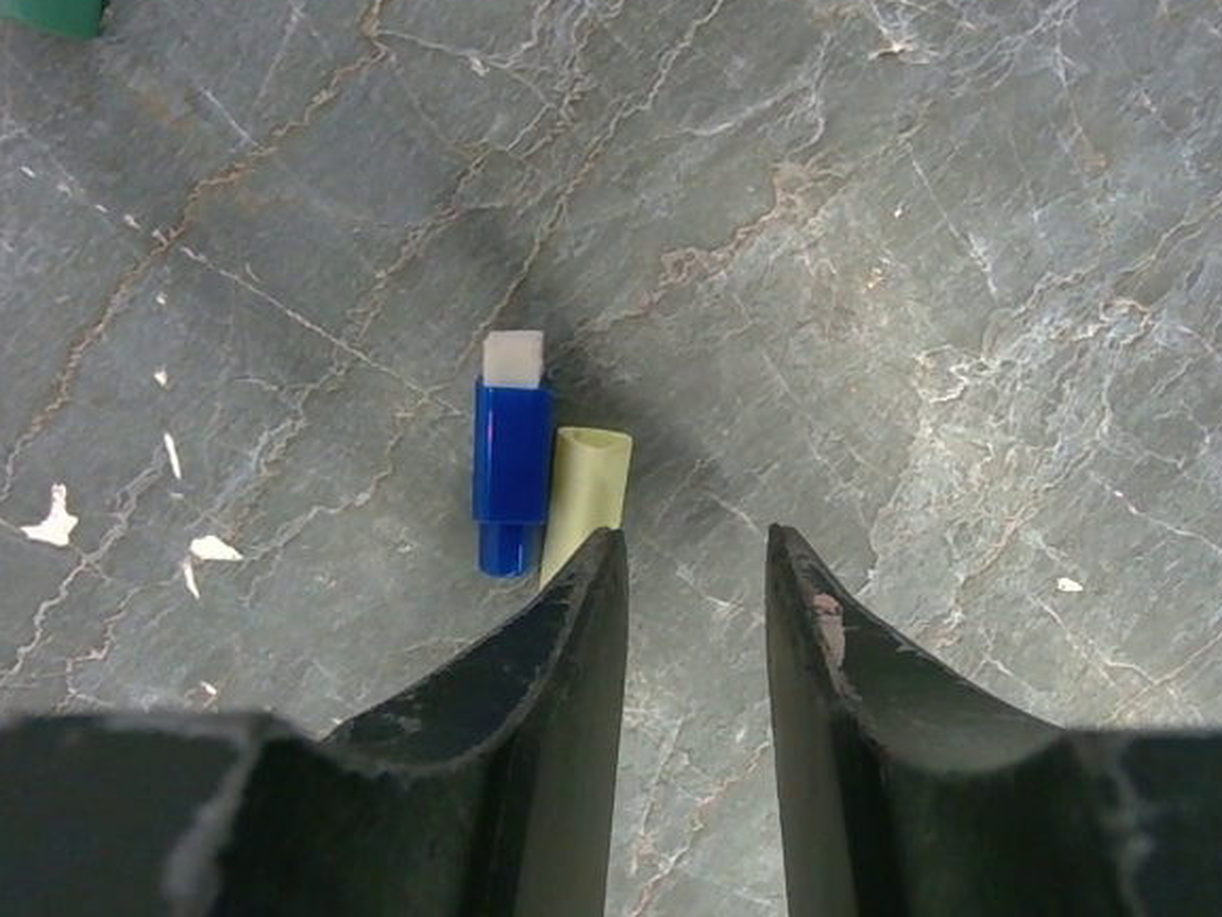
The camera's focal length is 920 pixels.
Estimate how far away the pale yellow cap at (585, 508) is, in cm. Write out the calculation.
Physical size ≈ 1.2 cm
Endpoints: (549, 504), (620, 513)
Size in the image = sqrt((620 - 549)^2 + (513 - 504)^2) = 72 px
Distance = focal length * physical size / size in the image = 920 * 1.2 / 72 = 15.3 cm
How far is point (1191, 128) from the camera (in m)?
0.161
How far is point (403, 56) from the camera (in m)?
0.140
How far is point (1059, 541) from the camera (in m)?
0.179
